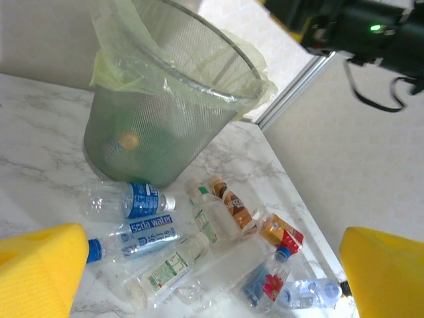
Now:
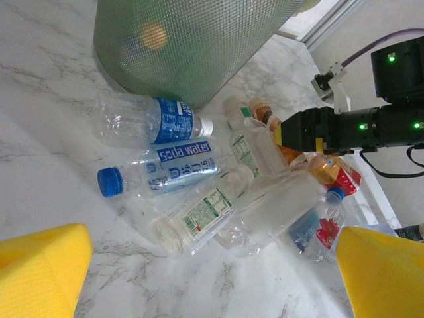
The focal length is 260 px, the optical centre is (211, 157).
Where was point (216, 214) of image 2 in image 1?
[175, 273]
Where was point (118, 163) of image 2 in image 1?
[99, 236]
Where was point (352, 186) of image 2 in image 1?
[295, 245]
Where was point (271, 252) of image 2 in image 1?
[227, 306]
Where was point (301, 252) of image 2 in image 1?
[252, 305]
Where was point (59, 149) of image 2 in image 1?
[52, 226]
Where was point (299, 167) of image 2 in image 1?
[249, 232]
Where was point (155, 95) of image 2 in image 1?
[129, 180]
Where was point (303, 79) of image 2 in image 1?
[256, 155]
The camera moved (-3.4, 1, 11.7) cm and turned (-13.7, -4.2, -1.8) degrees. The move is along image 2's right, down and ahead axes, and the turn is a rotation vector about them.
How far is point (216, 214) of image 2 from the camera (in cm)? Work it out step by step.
In image 1: (175, 273)
Lens distortion: small
With the camera's turn undone = (175, 273) rotated by (13.7, 4.2, 1.8) degrees = (194, 203)
Disparity in x = 194 - 216 = -22 px
Pixels from centre = 194 - 211 = -17 px
Depth = (focal length · move right - pixels from centre · move ahead) / disparity = (260 · (-3.4) - (-17) · 11.7) / (-22) = (-884 - (-198.9)) / (-22) = -685.1 / (-22) = 31.1 cm
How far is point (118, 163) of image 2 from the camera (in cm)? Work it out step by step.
In image 1: (99, 236)
Lens distortion: small
With the camera's turn undone = (99, 236) rotated by (13.7, 4.2, 1.8) degrees = (124, 167)
Disparity in x = 124 - 118 = 6 px, too small to triangulate
Depth ≈ 33.3 cm
